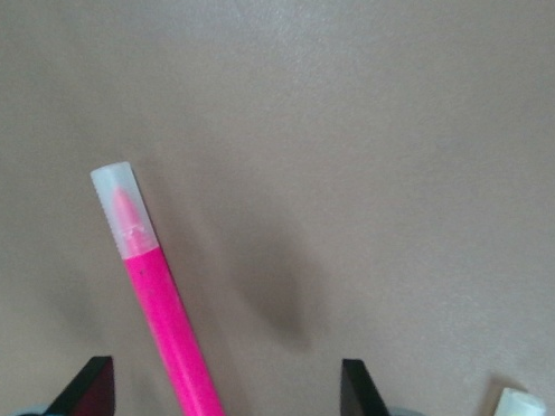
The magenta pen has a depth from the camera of 17 cm.
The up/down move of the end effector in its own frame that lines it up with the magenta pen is 2 cm up.
